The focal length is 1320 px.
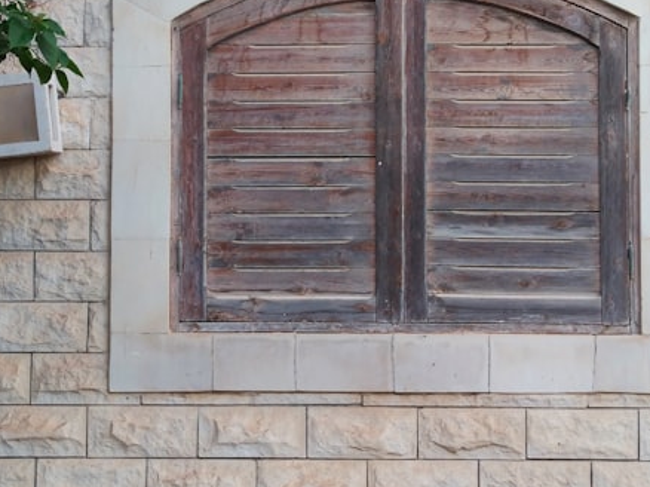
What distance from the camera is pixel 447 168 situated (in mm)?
5653

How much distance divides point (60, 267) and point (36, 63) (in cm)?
127

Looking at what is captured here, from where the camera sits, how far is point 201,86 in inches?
220

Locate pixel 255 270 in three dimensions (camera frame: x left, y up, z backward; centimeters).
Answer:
(29, -12, -562)

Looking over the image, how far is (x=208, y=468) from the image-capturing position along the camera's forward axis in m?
5.49

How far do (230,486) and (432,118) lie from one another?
1761 mm

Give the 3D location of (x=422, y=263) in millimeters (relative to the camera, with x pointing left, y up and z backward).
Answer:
(-409, -84, -5621)

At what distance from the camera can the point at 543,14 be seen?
5.62 metres

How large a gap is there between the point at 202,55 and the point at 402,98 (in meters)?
0.87

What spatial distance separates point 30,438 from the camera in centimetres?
547

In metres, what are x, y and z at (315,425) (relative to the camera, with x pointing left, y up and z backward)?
(0.04, -0.75, -5.49)

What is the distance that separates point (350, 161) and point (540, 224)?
0.85 meters

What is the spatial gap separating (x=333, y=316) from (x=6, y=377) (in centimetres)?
139

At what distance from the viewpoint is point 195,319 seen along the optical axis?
5.59 meters

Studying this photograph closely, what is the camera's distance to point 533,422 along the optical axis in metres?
5.53

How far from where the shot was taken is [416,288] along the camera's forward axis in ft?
18.4

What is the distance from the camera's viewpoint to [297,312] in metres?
5.61

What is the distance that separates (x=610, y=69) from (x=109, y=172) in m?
2.16
